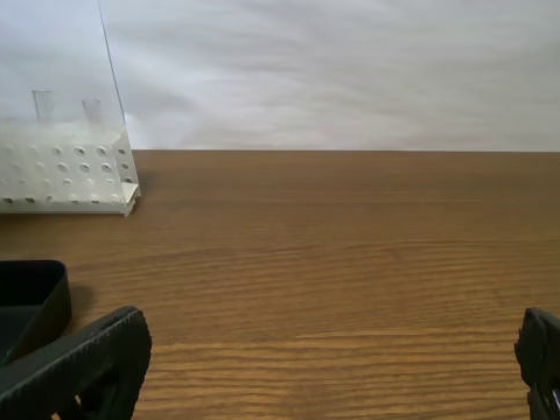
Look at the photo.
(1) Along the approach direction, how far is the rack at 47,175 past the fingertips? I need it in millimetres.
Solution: ~270 millimetres
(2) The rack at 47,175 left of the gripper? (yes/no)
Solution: Yes
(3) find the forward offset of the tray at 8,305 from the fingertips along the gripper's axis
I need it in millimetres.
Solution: ~132 millimetres
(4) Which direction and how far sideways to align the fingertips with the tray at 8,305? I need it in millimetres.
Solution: 277 millimetres left
